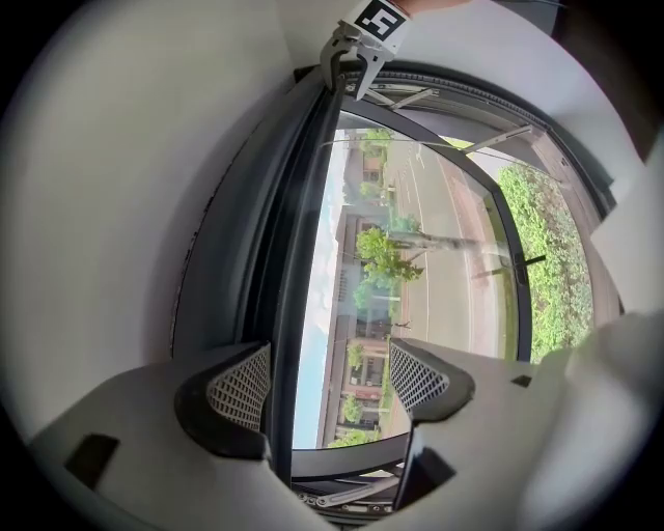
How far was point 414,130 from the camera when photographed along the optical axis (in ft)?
1.216
